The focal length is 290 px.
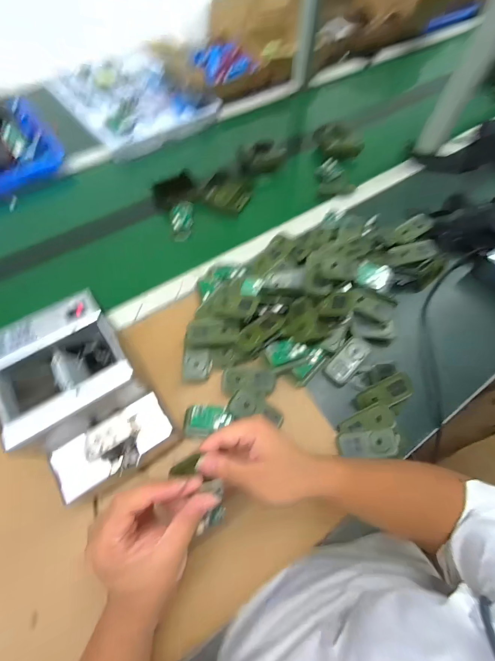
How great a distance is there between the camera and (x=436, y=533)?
0.325m

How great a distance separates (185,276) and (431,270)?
435 millimetres

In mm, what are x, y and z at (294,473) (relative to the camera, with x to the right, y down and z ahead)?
(47, 145, 299)

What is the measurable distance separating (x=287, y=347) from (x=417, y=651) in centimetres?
30.7

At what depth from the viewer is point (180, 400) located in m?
0.442

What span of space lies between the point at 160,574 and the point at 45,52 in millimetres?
2700

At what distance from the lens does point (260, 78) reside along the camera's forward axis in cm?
79.4

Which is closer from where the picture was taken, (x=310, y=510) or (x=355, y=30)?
(x=310, y=510)

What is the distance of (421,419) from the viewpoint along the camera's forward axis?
434 millimetres

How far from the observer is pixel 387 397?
16.42 inches

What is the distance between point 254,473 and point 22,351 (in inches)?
10.41

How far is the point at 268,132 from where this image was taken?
949 mm

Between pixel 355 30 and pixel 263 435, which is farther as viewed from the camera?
pixel 355 30

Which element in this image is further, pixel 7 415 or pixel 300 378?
pixel 300 378

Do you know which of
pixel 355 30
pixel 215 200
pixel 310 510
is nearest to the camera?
pixel 310 510

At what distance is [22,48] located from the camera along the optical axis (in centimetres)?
175.6

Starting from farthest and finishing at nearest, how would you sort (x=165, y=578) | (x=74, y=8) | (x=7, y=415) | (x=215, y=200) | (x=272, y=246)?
(x=74, y=8) → (x=215, y=200) → (x=272, y=246) → (x=7, y=415) → (x=165, y=578)

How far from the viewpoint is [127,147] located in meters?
0.702

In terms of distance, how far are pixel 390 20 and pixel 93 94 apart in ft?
3.095

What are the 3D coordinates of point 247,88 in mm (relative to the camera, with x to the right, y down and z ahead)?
(-1, -650, 791)

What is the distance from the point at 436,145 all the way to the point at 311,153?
0.382 metres

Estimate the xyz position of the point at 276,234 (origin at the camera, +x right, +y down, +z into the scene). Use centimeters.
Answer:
(5.6, -18.9, 57.7)

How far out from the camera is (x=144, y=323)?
0.493m
